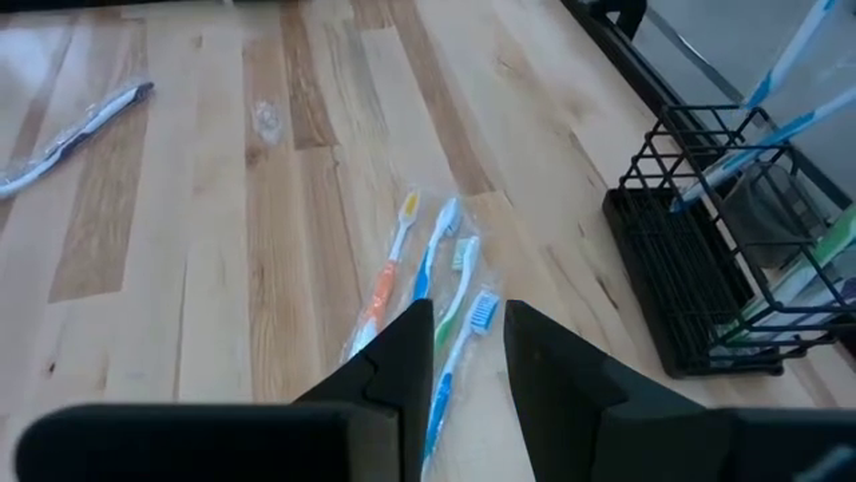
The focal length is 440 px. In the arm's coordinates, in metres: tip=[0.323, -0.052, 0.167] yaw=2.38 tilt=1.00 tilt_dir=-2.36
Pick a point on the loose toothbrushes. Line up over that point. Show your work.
Loose toothbrushes: pixel (425, 269)
Spot straight below the gripper: (433, 457)
Gap right in the picture ≈ -0.005 m
Gap up in the picture ≈ 0.124 m
Picture right, in the arm's axes = (cos(yaw), sin(yaw)) = (cos(2.38), sin(2.38)) = (-0.724, 0.690)
Picture up, in the arm's axes = (-sin(yaw), cos(yaw)) = (-0.690, -0.724)
Move = gap right · picture right + gap up · picture up = -0.005 · (-0.724, 0.690) + 0.124 · (-0.690, -0.724) = (-0.082, -0.093) m
Goal = tip + move = (0.323, -0.052) + (-0.082, -0.093) = (0.241, -0.145) m
Length of the move = √((-0.082)² + (-0.093)²) = 0.124 m
Lined up before the move (within 0.02 m)? 0.124 ≥ 0.02, so no
